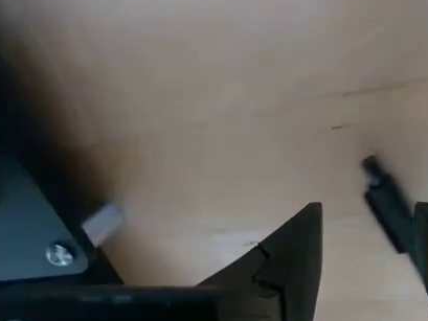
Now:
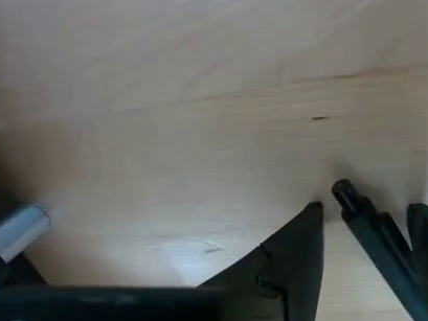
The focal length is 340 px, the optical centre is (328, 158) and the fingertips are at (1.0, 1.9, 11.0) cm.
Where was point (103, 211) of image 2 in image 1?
[167, 209]
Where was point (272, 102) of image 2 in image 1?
[301, 115]
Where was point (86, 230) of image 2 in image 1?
[154, 225]
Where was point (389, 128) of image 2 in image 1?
[399, 131]
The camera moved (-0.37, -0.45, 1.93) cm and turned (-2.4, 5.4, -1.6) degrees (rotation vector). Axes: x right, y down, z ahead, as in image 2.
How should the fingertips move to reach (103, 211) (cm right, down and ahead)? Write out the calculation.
Same point in image 1: (167, 209)
Lens distortion: small, but the parallax is too slight for a reliable depth
Depth by eye ≈ 11.2 cm
Right of the camera = (x - centre x) × depth / focal length = (103 - 328) × 11.2 / 340 = -7.4 cm
Down from the camera = (y - centre y) × depth / focal length = (211 - 158) × 11.2 / 340 = 1.7 cm
Offset = (right, down, depth) - fingertips = (-7.4, 1.7, 11.2) - (1.0, 1.9, 11.0) = (-8.4, -0.2, 0.2) cm
Between the fingers? no
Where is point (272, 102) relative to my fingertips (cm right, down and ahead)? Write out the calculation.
Same point in image 1: (301, 115)
Lens distortion: small
With the camera's turn undone = (301, 115) rotated by (2.4, -5.4, 1.6) degrees = (270, 99)
Parallax in y = 99 - 102 = -3 px, too small to triangulate
Depth by eye ≈ 9.0 cm
Right of the camera = (x - centre x) × depth / focal length = (272 - 328) × 9.0 / 340 = -1.5 cm
Down from the camera = (y - centre y) × depth / focal length = (102 - 158) × 9.0 / 340 = -1.5 cm
Offset = (right, down, depth) - fingertips = (-1.5, -1.5, 9.0) - (1.0, 1.9, 11.0) = (-2.5, -3.4, -2.0) cm
Between the fingers? no
